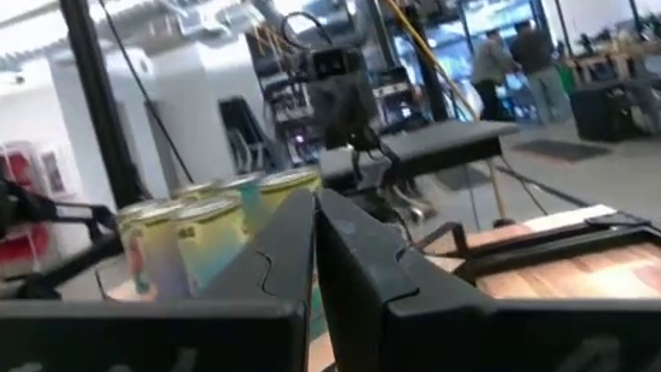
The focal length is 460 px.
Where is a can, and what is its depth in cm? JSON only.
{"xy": [209, 221], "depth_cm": 39.6}
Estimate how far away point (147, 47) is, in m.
5.89
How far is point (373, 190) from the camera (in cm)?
68.3
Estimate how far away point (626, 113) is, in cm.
441.6
